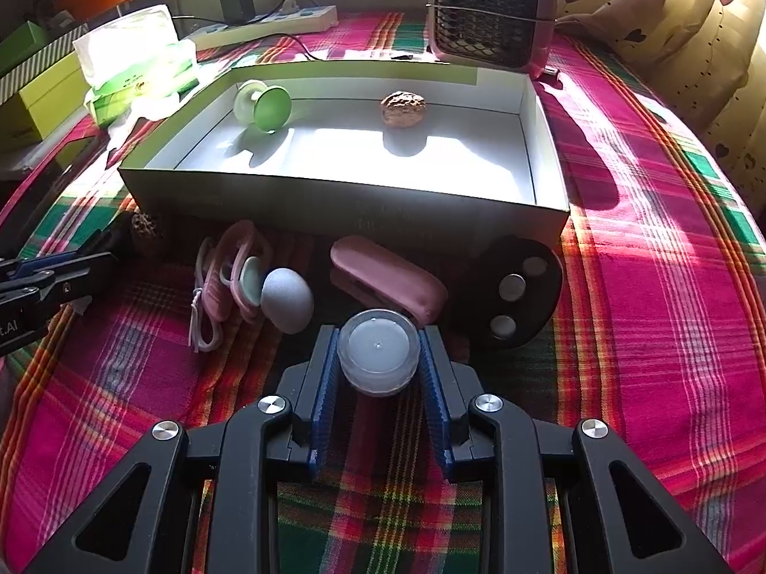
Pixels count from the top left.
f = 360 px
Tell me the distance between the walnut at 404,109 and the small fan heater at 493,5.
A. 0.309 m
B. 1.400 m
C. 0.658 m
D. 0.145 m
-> D.
